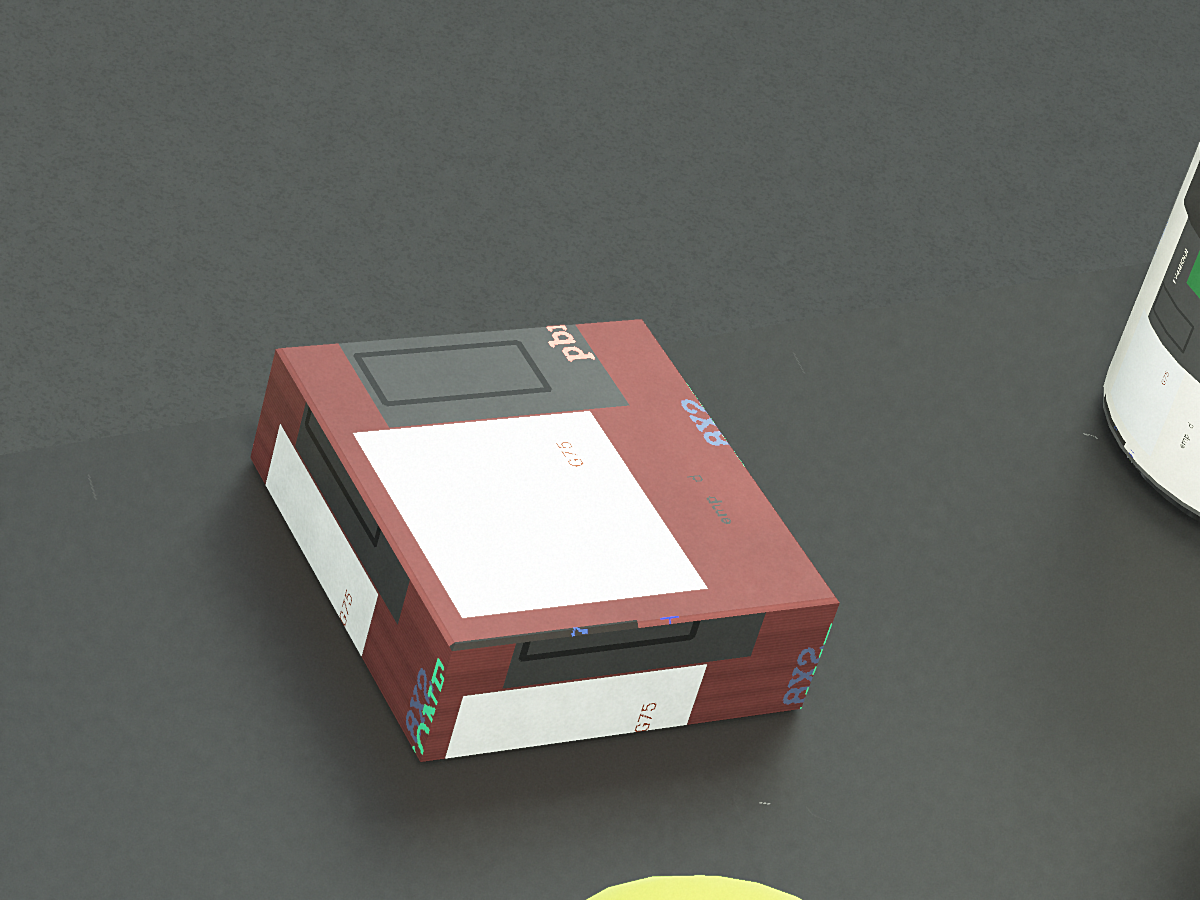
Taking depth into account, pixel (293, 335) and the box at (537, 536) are 1.35 metres apart.
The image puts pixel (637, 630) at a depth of 0.63 metres.
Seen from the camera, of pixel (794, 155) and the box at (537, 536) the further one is pixel (794, 155).
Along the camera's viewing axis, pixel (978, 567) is 0.71 metres out.
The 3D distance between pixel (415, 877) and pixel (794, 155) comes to 1.67 metres.
